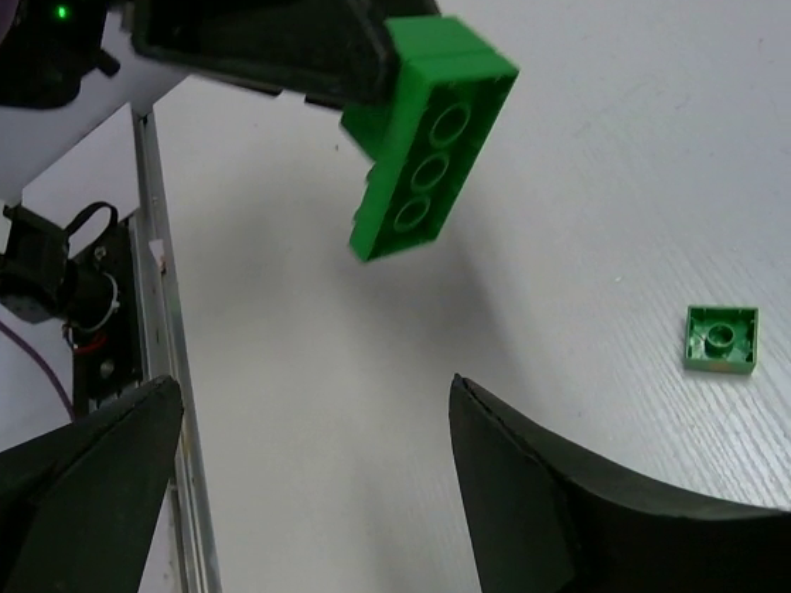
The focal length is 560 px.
Measuring how far the square green brick seen at 720,333 is from the rounded dark green lego seen at 415,211, with the tape's end hooked on the square green brick seen at 720,333, which way does the tape run across the photo: right or left?
left

If this scene were split into depth-ordered layers for compositing, would the layer for the rounded dark green lego seen at 415,211 sit above the layer for the square green brick seen at 720,333?
yes

Someone ordered these by distance from the lens, farthest first: the square green brick seen at 720,333, then the rounded dark green lego seen at 415,211. Is that correct or wrong?
correct

If the image were rotated 180 degrees, which side of the square green brick seen at 720,333 would the rounded dark green lego seen at 415,211 be on, right or left?
right

